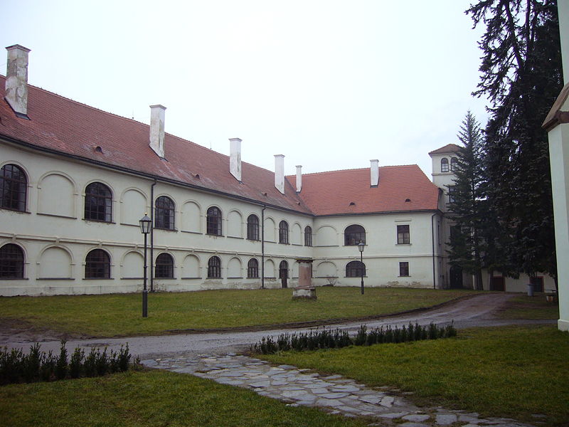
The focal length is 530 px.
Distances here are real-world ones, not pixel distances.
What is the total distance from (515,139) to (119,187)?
2020cm

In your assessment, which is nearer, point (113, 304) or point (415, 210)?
point (113, 304)

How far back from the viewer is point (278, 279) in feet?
144

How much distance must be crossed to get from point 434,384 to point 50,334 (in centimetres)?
1042

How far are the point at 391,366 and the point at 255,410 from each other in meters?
3.43

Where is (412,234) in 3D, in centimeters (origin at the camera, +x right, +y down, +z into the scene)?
(1145, 187, 4738)

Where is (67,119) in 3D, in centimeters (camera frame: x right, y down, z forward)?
(-1190, -514, 2919)

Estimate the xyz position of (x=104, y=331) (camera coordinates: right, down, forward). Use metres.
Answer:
(-4.83, 3.18, 14.24)

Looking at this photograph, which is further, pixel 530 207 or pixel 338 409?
pixel 530 207

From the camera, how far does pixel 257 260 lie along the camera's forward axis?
1636 inches

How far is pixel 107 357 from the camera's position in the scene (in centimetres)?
936

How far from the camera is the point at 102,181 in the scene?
93.4 ft

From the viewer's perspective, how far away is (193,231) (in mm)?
34719

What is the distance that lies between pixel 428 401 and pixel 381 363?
261 cm

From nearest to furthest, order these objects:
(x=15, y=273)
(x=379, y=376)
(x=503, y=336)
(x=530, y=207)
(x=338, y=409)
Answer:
(x=338, y=409), (x=379, y=376), (x=503, y=336), (x=530, y=207), (x=15, y=273)

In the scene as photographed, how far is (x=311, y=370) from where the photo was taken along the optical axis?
346 inches

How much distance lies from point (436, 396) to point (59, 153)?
77.3 feet

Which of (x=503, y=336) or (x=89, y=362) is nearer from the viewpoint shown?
(x=89, y=362)

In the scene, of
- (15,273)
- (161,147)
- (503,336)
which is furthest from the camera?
(161,147)

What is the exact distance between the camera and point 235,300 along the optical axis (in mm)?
25219

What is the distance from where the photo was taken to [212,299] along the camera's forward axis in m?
25.9

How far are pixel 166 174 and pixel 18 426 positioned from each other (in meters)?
27.9

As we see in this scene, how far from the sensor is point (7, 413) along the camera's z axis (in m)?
5.93
